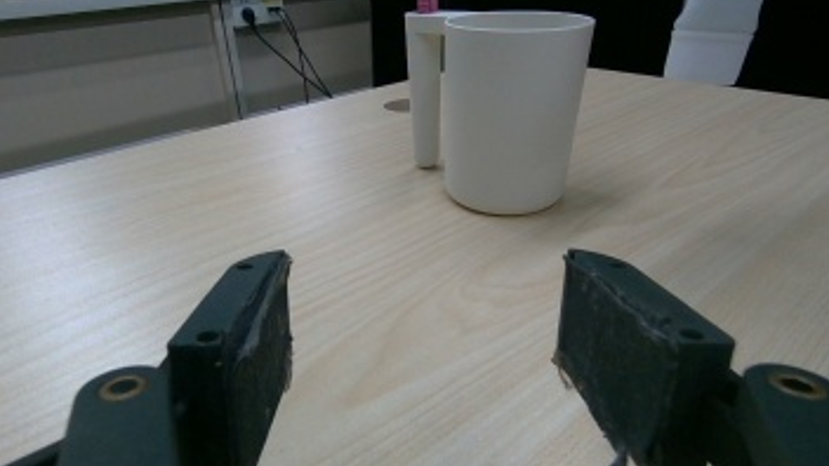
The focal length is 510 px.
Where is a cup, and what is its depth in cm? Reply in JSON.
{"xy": [516, 109], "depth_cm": 25.0}
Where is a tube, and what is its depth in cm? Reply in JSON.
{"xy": [719, 22], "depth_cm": 19.8}
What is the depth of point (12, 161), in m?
1.260
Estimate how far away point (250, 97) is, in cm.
160.0
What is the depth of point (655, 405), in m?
0.072
